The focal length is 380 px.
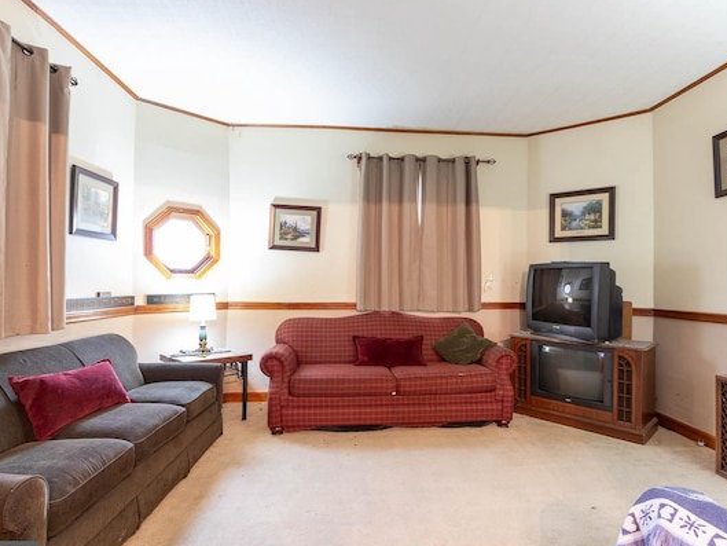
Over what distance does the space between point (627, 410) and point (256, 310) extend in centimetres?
342

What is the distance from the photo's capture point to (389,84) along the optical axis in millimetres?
3127

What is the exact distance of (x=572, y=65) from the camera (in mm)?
2762

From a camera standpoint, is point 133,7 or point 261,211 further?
point 261,211

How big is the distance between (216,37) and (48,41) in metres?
1.02

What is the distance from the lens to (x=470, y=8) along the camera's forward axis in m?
2.22

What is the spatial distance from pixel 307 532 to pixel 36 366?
1713 mm

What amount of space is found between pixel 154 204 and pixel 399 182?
2.32m

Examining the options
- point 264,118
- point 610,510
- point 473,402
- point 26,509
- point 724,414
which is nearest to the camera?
point 26,509

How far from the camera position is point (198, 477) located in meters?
2.38

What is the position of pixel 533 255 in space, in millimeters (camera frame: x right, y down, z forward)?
(1841, -191, 4016)

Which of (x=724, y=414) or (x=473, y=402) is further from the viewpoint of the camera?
(x=473, y=402)

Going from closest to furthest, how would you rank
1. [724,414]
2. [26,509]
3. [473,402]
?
[26,509] < [724,414] < [473,402]

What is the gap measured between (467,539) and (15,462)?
77.2 inches

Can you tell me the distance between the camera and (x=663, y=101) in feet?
10.6

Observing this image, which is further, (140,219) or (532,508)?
(140,219)

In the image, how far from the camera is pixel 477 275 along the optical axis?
3.91 metres

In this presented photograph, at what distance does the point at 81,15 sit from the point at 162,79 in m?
0.73

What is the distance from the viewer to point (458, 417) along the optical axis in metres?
3.14

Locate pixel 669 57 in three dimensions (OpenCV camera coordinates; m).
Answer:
(2.18, -1.53, 2.61)

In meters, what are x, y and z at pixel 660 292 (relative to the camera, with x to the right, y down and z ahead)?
(2.66, 0.17, 3.27)

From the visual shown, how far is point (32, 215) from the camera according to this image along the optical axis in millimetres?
2230

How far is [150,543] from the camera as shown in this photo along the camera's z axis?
5.85 ft
